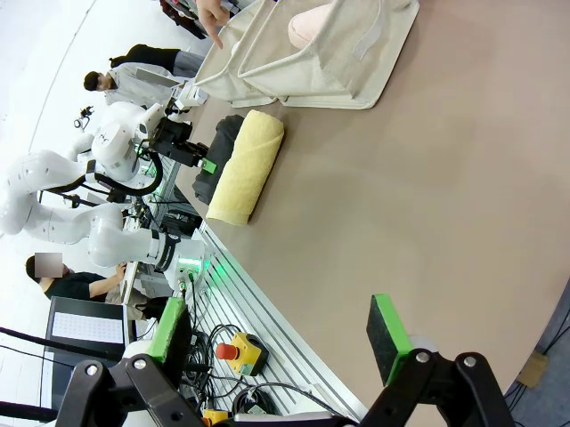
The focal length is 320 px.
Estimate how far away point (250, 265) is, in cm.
56.3
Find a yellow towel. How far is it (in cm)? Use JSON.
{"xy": [258, 141], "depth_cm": 55.7}
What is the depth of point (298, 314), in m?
0.431
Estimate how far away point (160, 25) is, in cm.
423.0
